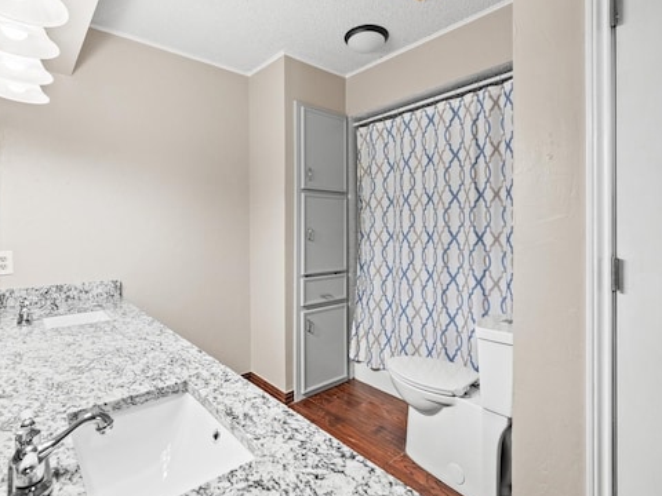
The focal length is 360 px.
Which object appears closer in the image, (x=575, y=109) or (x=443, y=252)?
(x=575, y=109)

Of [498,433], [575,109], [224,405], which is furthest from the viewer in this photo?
[498,433]

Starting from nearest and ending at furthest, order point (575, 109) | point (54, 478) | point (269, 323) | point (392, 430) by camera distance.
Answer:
point (54, 478) < point (575, 109) < point (392, 430) < point (269, 323)

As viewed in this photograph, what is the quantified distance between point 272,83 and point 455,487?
2.59 metres

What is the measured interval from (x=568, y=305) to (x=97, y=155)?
231 cm

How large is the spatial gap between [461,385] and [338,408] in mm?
1005

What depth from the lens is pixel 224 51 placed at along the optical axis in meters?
2.34

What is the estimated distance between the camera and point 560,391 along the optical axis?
3.59ft

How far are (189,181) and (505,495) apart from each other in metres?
2.40

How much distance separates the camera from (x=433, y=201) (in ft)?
7.57

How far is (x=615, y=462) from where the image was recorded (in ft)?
3.29

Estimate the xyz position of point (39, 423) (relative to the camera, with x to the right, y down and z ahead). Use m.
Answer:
(-0.61, 0.36, 0.72)

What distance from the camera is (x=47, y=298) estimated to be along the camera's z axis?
1725mm

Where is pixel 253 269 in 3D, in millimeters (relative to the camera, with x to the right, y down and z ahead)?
(-605, 161, 2725)

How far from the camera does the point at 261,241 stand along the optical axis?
264 cm

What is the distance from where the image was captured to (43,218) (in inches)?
67.1

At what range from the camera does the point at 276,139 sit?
2.46m

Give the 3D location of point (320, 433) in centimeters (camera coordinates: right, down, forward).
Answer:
(-2, 37, 74)

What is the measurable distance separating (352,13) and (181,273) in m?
1.91

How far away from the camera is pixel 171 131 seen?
7.49 feet

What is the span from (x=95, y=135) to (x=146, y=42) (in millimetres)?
717

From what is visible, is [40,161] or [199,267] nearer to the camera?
[40,161]

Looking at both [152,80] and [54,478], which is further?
[152,80]
